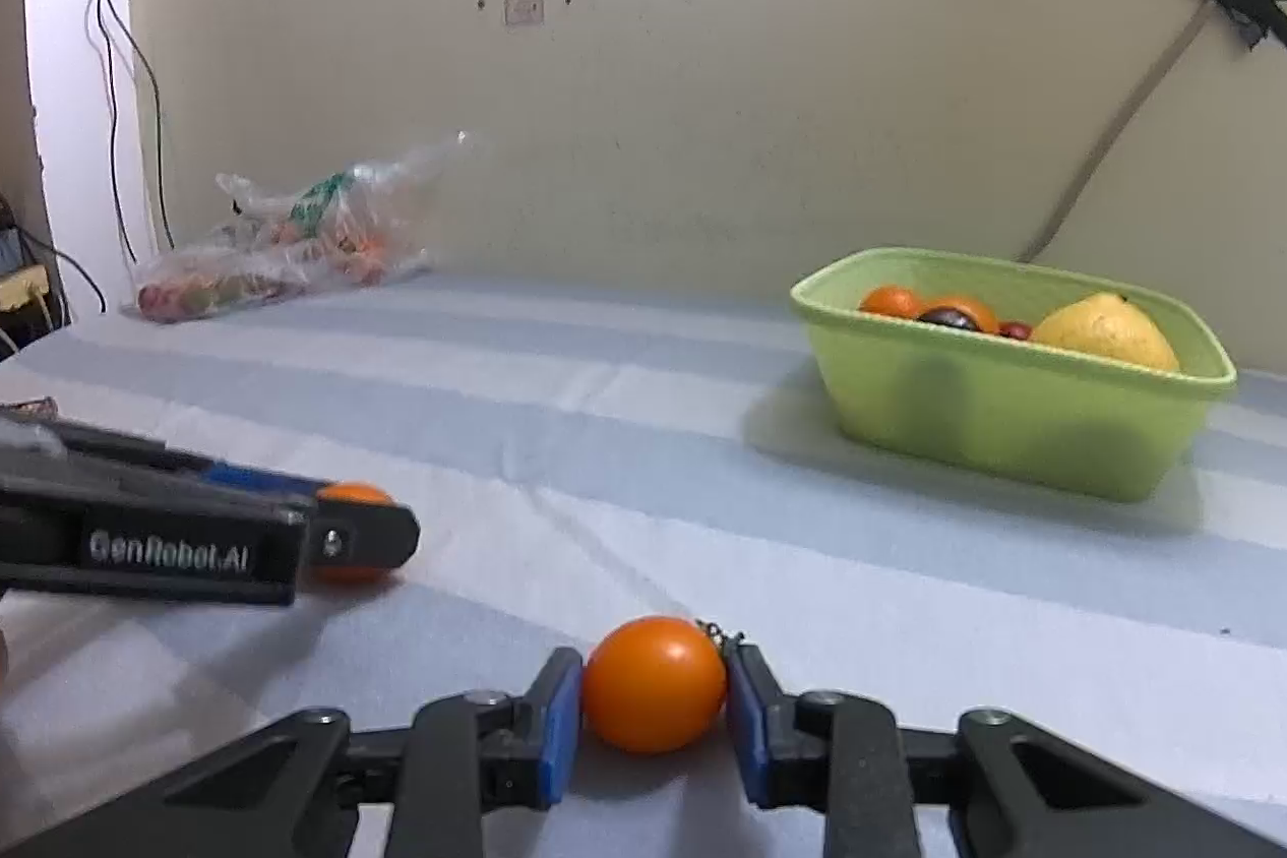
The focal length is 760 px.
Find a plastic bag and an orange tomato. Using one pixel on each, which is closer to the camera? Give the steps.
Plastic bag: pixel (344, 231), depth ≈ 58.7 cm
Orange tomato: pixel (655, 680), depth ≈ 13.5 cm
Comparison: 13.5 < 58.7
Answer: orange tomato
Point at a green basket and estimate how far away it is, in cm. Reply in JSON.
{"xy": [1044, 415], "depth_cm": 23.6}
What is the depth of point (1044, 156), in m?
0.405
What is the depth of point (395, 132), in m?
0.584
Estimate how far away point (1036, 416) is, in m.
0.237
